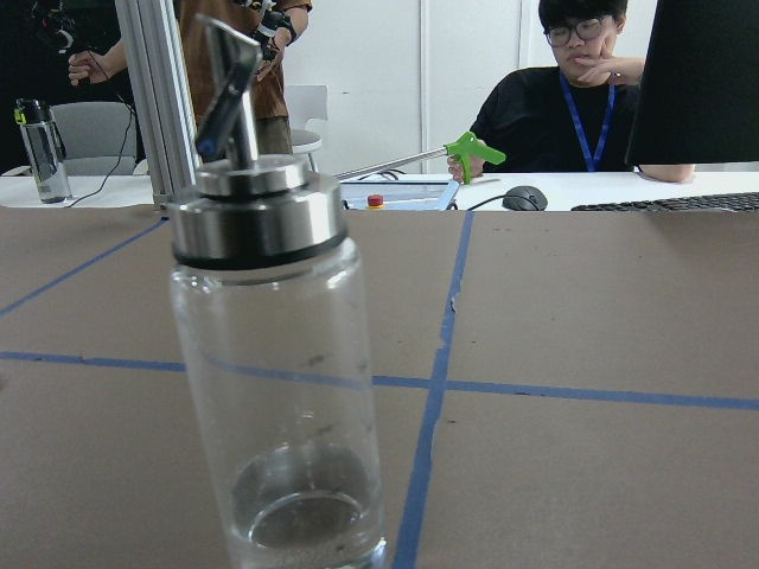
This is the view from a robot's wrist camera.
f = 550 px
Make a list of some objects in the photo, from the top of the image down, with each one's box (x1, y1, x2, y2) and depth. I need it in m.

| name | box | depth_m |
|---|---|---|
| black monitor | [626, 0, 759, 165] | 0.719 |
| eyeglasses | [544, 14, 610, 47] | 1.282 |
| blue lanyard | [559, 71, 616, 172] | 1.368 |
| clear water bottle | [14, 98, 71, 203] | 1.237 |
| clear water bottle | [168, 122, 385, 569] | 0.146 |
| green air blow gun | [444, 132, 506, 184] | 1.216 |
| black computer mouse | [502, 186, 548, 211] | 1.040 |

